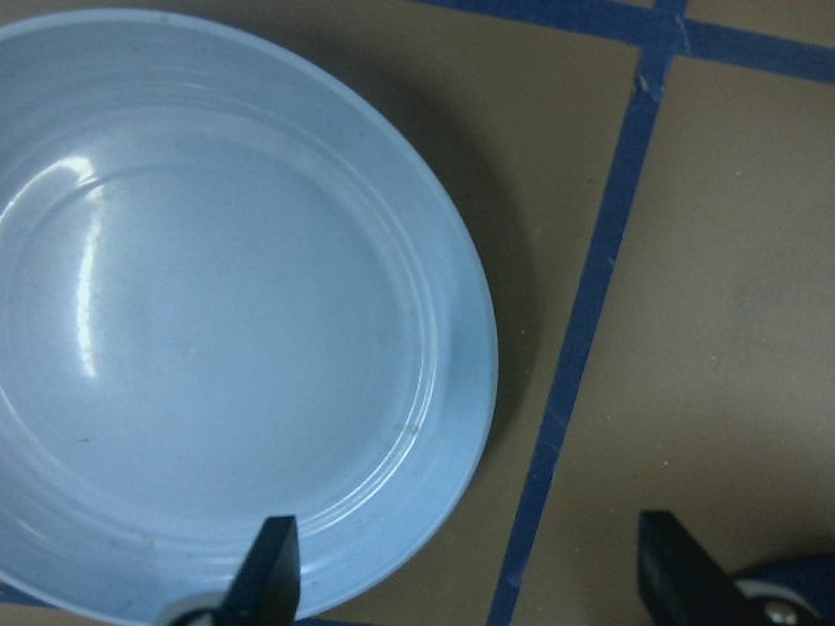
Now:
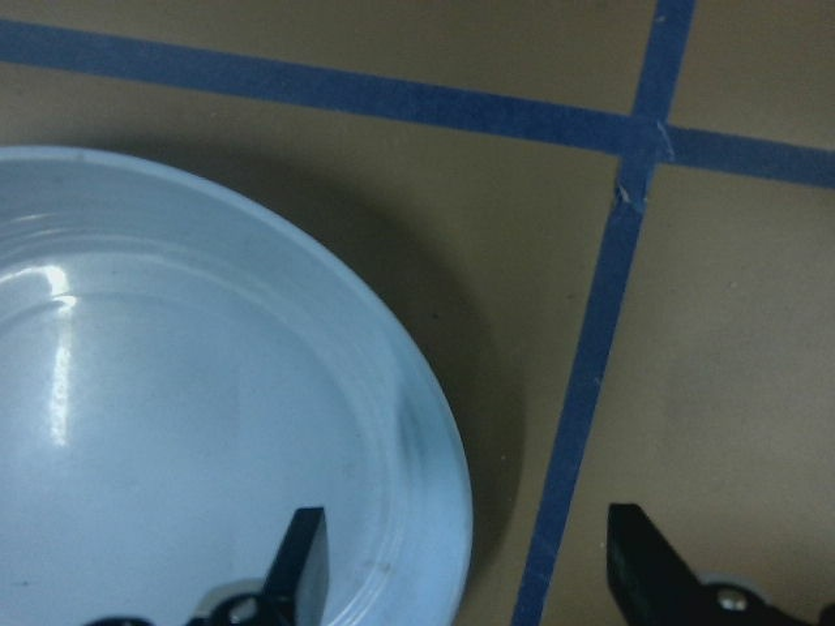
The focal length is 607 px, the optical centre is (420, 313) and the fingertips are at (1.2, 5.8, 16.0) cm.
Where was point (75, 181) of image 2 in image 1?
[154, 48]
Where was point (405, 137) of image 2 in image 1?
[447, 23]
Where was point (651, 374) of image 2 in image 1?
[659, 257]
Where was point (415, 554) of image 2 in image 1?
[441, 416]
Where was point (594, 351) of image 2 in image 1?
[609, 233]
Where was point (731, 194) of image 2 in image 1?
[739, 86]
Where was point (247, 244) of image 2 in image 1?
[307, 113]
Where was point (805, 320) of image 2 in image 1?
[802, 208]
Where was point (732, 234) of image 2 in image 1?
[739, 124]
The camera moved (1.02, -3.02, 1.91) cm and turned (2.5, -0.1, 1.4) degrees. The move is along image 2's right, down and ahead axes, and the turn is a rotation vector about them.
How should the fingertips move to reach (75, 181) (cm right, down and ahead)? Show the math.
Same point in image 1: (154, 48)
Lens distortion: small
With the camera's turn undone = (154, 48) rotated by (-2.5, 0.1, -1.4) degrees = (154, 86)
Parallax in y = 86 − 181 = -95 px
Pixels from centre = 86 − 313 = -227 px
Depth = (focal length × move down − pixels from centre × move ahead) / parallax = (607 × (-3.02) − (-227) × 1.91) / (-95) = (-1833.14 − (-433.57)) / (-95) = -1399.57 / (-95) = 14.7 cm
Right of the camera = (x − centre x) × depth / focal length = (75 − 420) × 14.7 / 607 = -8.4 cm
Down from the camera = (y − centre y) × depth / focal length = (181 − 313) × 14.7 / 607 = -3.2 cm
Offset = (right, down, depth) − fingertips = (-8.4, -3.2, 14.7) − (1.2, 5.8, 16.0) = (-9.6, -9.0, -1.3) cm
If I closed now, would that point be between the fingertips? no
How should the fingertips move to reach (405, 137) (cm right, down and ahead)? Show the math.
Same point in image 1: (447, 23)
Lens distortion: small
With the camera's turn undone = (447, 23) rotated by (-2.5, 0.1, -1.4) degrees = (441, 54)
Parallax in y = 54 − 137 = -83 px
Pixels from centre = 54 − 313 = -259 px
Depth = (focal length × move down − pixels from centre × move ahead) / parallax = (607 × (-3.02) − (-259) × 1.91) / (-83) = (-1833.14 − (-494.69)) / (-83) = -1338.45 / (-83) = 16.1 cm
Right of the camera = (x − centre x) × depth / focal length = (405 − 420) × 16.1 / 607 = -0.4 cm
Down from the camera = (y − centre y) × depth / focal length = (137 − 313) × 16.1 / 607 = -4.7 cm
Offset = (right, down, depth) − fingertips = (-0.4, -4.7, 16.1) − (1.2, 5.8, 16.0) = (-1.6, -10.5, 0.1) cm
If I closed now, would that point be between the fingertips? no
